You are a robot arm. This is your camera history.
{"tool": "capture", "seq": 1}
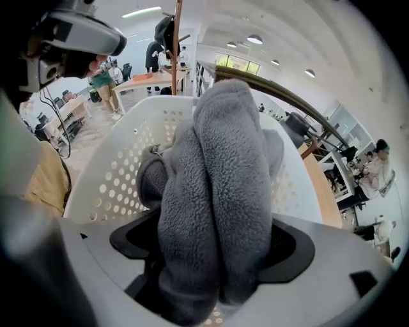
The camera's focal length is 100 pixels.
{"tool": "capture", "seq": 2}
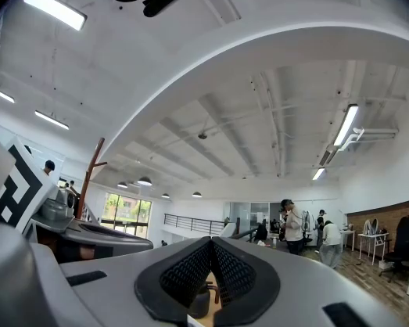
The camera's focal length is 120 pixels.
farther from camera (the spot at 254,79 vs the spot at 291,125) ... The spot at 291,125
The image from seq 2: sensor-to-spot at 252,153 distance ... 404.8 centimetres
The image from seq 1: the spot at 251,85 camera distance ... 40.9 centimetres
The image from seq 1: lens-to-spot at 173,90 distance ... 58.5 centimetres
